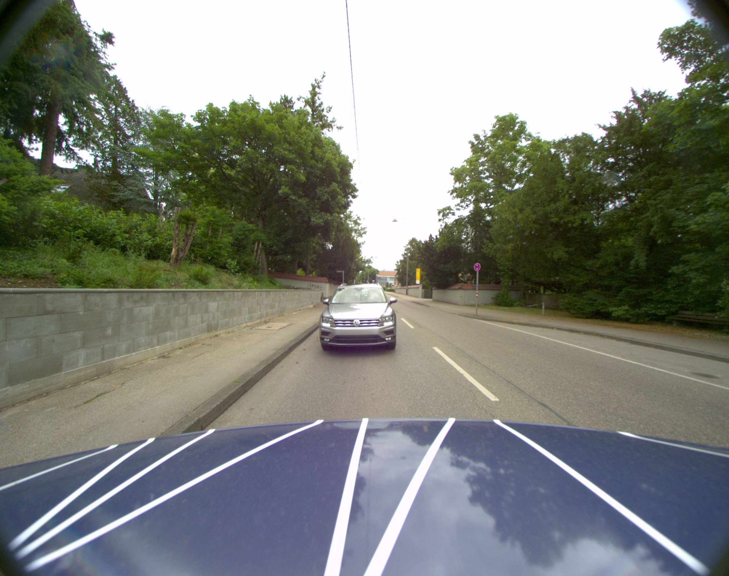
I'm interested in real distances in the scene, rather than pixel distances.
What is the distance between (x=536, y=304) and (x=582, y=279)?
9.04m

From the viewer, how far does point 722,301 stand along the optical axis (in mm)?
8237

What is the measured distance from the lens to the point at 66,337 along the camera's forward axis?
3327 millimetres

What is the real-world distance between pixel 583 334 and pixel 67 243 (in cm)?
1604

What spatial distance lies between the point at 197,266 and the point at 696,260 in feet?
58.0

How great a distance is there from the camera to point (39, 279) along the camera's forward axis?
4483 mm

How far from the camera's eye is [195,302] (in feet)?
19.1

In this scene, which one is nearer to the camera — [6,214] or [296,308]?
[6,214]

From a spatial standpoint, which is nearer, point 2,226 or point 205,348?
point 2,226

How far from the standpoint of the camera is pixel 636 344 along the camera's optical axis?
7.83m

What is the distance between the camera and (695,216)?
28.4ft

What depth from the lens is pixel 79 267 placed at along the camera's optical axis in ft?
18.4

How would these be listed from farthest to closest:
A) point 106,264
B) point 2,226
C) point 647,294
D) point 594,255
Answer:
point 594,255 > point 647,294 > point 106,264 > point 2,226

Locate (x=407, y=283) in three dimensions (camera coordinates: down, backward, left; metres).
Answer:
(-1.58, -52.30, -8.54)

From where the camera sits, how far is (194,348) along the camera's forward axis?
584cm

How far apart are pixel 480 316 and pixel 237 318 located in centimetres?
1288

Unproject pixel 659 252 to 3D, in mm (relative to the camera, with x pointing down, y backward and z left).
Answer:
(-1765, -11643, -13352)

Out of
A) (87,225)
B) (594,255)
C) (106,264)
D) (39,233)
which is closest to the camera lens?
(39,233)

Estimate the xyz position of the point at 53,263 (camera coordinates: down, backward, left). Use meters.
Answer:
(-0.55, -5.21, 6.36)

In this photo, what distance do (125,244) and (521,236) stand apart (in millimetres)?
17196

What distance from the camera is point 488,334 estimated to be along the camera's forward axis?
9.10 metres

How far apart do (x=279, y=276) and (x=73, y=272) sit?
18084mm

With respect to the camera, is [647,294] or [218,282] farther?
[647,294]
